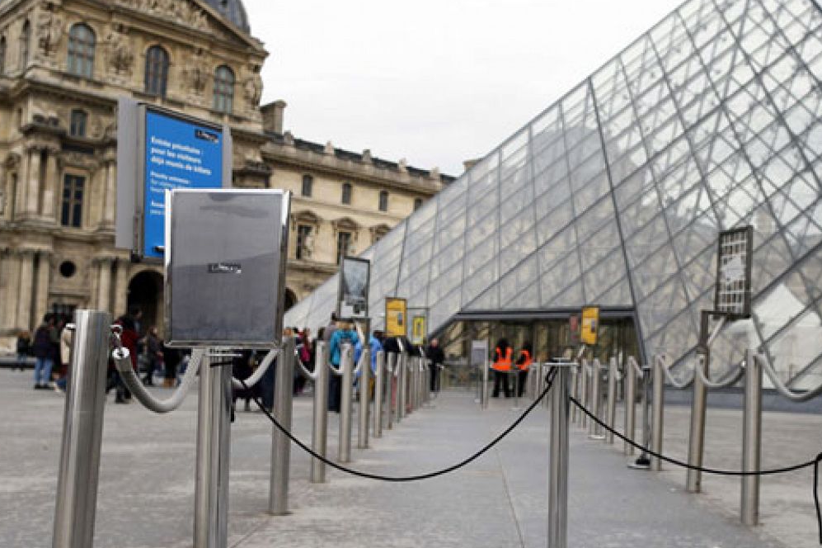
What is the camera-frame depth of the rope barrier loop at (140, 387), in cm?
290.0
